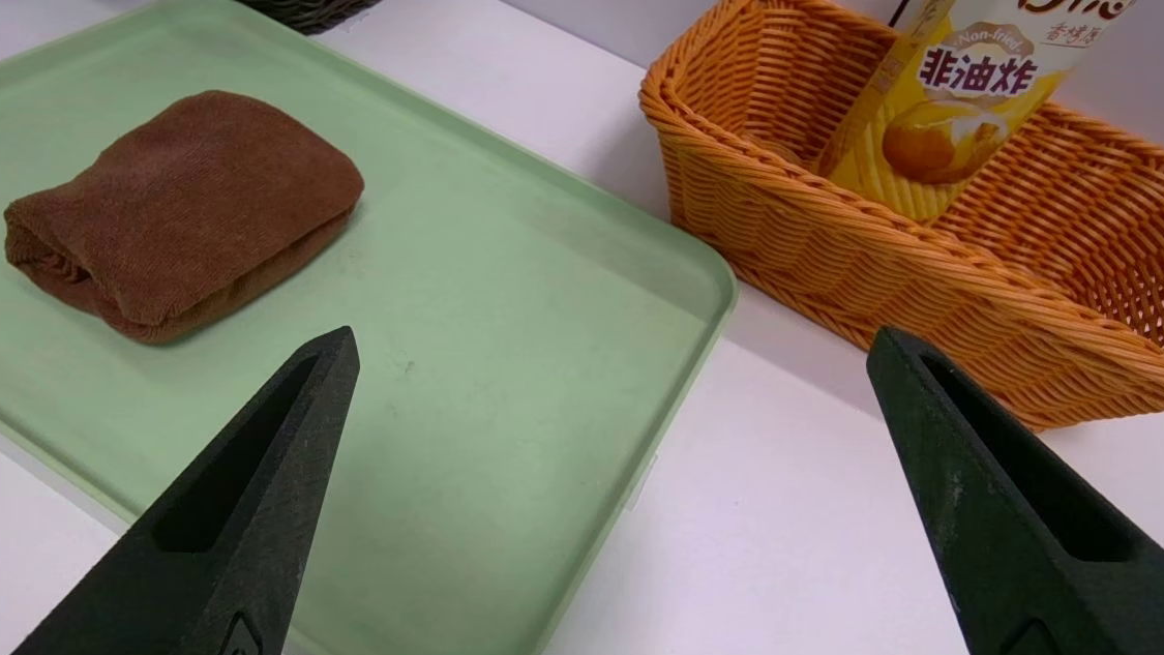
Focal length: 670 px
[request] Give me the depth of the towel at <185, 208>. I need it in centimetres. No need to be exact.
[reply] About 25 centimetres.
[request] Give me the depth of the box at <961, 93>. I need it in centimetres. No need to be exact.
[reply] About 28 centimetres.
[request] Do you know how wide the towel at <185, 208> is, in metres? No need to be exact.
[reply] About 0.09 metres.
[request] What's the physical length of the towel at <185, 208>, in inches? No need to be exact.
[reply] About 5 inches.
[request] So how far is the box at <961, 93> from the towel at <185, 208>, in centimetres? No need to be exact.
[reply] About 32 centimetres.
